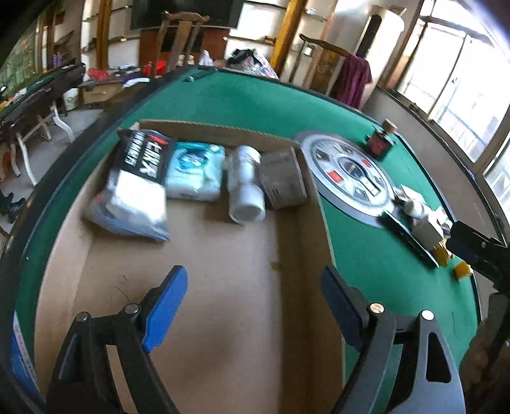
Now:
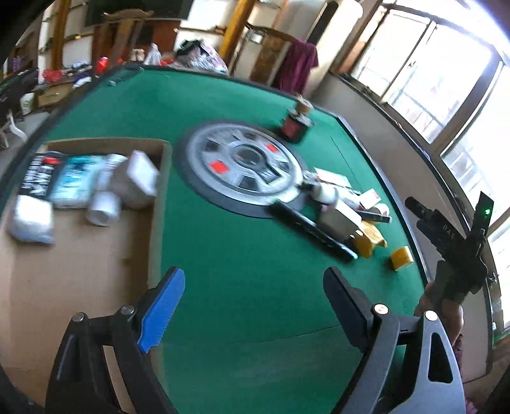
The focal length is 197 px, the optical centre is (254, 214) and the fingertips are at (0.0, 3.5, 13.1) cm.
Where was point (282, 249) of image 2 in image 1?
[395, 257]
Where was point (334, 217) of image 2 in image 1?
[426, 230]
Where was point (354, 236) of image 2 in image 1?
[436, 248]
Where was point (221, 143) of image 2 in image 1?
[329, 154]
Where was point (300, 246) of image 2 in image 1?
[404, 255]
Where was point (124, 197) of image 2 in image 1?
[273, 193]
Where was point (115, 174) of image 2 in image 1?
[258, 168]
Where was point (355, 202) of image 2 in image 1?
[434, 217]
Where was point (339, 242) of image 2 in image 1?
[428, 252]
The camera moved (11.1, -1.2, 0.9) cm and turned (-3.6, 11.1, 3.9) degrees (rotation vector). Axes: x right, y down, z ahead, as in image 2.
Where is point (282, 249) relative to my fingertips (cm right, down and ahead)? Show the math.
In image 1: (395, 257)
Lens distortion: too large to triangulate
Depth ≈ 23.2 cm
Right of the camera ≈ 3.4 cm
Down from the camera ≈ 4.3 cm
From the fingertips = (right, down, depth) − fingertips = (3.4, 4.3, 23.2) − (0.0, 3.5, 13.1) = (3.4, 0.8, 10.1) cm
Between the fingers? no
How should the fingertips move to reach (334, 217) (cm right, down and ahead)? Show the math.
In image 1: (426, 230)
Lens distortion: too large to triangulate
Depth ≈ 25.4 cm
Right of the camera ≈ 11.1 cm
Down from the camera ≈ 0.4 cm
From the fingertips = (right, down, depth) − fingertips = (11.1, 0.4, 25.4) − (0.0, 3.5, 13.1) = (11.1, -3.1, 12.3) cm
Between the fingers? no
